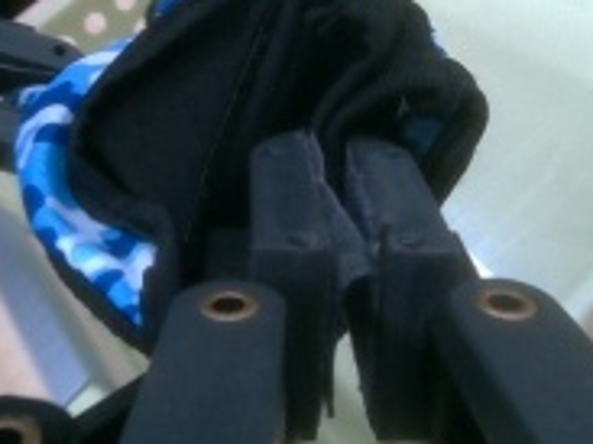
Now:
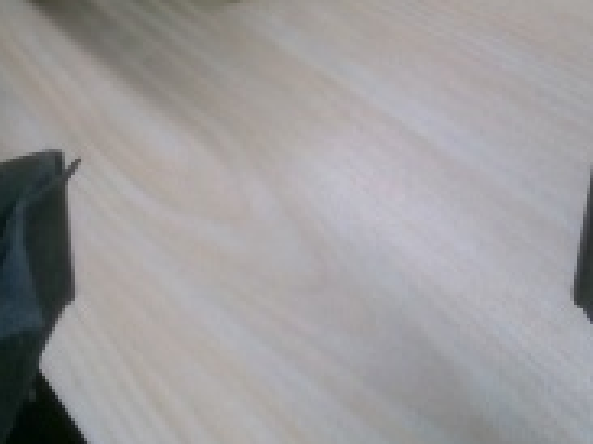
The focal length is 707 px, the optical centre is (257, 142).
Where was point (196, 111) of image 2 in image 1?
out of view
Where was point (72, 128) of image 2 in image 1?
out of view
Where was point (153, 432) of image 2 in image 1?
out of view
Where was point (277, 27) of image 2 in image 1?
out of view
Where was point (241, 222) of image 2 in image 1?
out of view
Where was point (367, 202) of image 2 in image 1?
out of view
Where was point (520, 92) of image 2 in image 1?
out of view
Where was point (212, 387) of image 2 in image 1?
out of view
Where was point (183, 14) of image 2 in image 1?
out of view
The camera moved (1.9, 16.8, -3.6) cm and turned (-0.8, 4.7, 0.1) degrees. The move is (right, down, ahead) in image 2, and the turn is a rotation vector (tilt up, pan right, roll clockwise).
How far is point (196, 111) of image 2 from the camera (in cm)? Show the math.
Same point in image 1: out of view, so can't triangulate
Estimated depth ≈ 21.2 cm
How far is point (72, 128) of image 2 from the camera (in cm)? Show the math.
Same point in image 1: out of view, so can't triangulate
Estimated depth ≈ 22.3 cm
